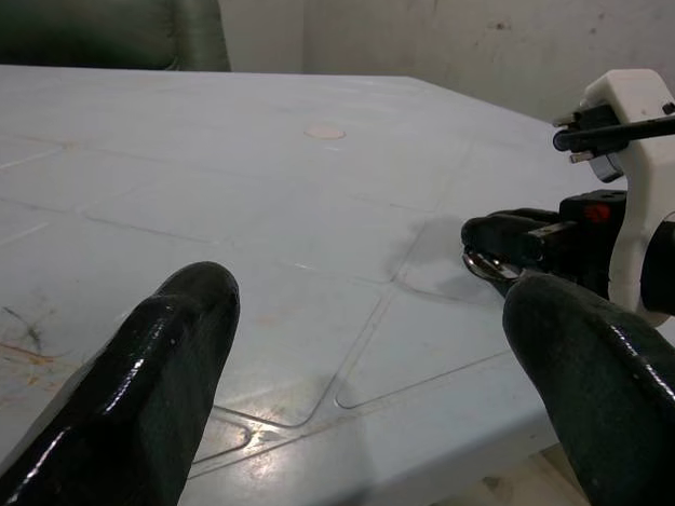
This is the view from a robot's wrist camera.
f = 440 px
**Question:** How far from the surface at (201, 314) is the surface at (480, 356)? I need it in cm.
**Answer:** Looks like 17.1 cm.

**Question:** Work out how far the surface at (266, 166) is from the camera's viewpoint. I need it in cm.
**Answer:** It's 41.3 cm away.

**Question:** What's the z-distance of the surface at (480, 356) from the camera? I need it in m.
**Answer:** It's about 0.215 m away.

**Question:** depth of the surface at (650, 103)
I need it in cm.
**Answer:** About 19.9 cm.

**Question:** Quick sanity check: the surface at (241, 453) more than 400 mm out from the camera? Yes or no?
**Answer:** no

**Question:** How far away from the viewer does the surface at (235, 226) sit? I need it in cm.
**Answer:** The depth is 30.9 cm.

